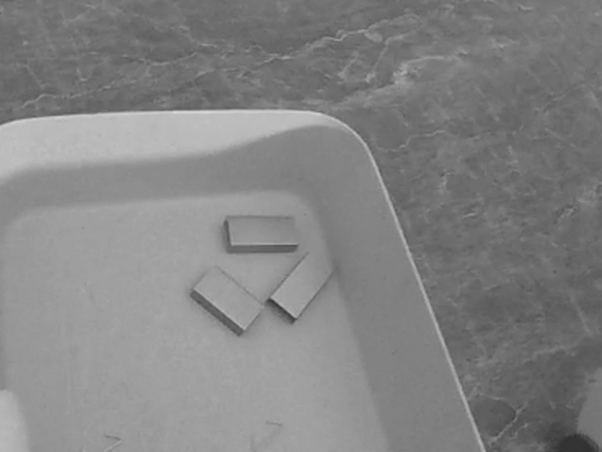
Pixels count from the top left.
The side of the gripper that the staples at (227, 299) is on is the left.
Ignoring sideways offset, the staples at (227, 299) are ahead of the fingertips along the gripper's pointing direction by 11.3 cm.
